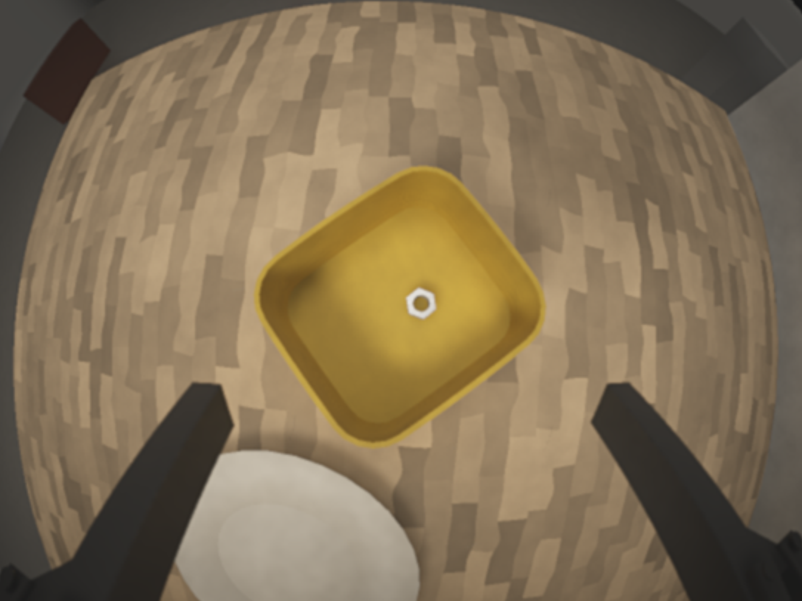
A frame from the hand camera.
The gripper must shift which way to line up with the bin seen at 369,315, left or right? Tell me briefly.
Left!
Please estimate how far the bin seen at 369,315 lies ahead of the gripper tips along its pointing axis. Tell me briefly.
Approx. 13.1 centimetres.
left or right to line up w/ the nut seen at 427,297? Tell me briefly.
From what I can see, right.
